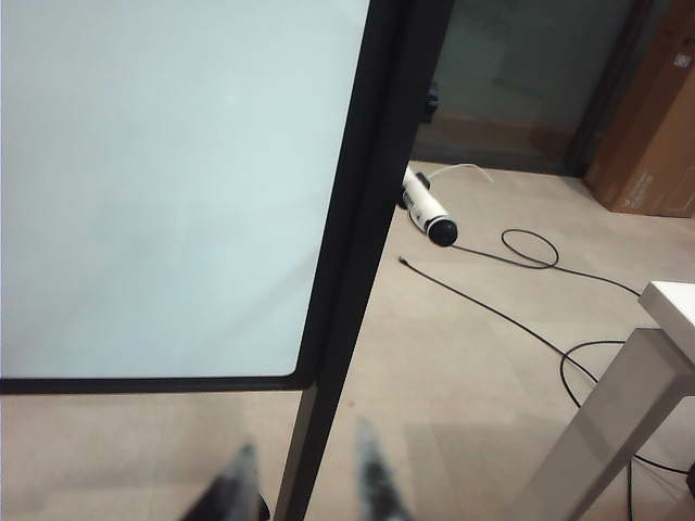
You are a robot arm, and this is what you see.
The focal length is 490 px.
[INFO] camera-to-white table leg at 608,417 distance (meters): 0.495
[INFO] camera-to-dark vertical frame post at 348,262 distance (meters): 0.304
[INFO] viewer distance to the point at 52,310 (meters): 0.294
[INFO] camera range to the point at 418,422 (meters): 1.199
[INFO] distance the point at 656,342 to the dark vertical frame post at 348,262 (meters): 0.318
[INFO] the point at 656,342 vs the point at 502,357 farther: point at 502,357
[INFO] d_depth(the point at 464,312, the point at 304,127) (meters): 1.365
[INFO] the point at 7,36 z distance from camera (meters): 0.212
